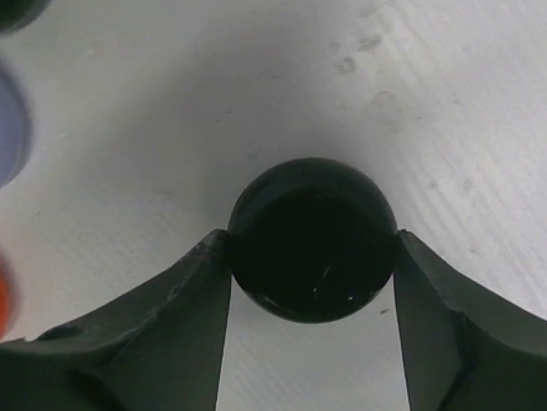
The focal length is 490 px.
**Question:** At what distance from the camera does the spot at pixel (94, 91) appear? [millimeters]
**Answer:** 153 mm.

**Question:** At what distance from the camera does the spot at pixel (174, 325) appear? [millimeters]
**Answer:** 89 mm.

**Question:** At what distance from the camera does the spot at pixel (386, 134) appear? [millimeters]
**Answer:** 150 mm.

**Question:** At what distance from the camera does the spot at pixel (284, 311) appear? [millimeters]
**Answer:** 139 mm.

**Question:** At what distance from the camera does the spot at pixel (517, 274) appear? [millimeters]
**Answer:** 162 mm.

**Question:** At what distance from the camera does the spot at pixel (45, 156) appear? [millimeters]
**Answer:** 161 mm.

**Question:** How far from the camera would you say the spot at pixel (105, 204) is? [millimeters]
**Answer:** 165 mm.

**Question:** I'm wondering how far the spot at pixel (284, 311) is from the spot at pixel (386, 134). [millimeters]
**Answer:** 63 mm.

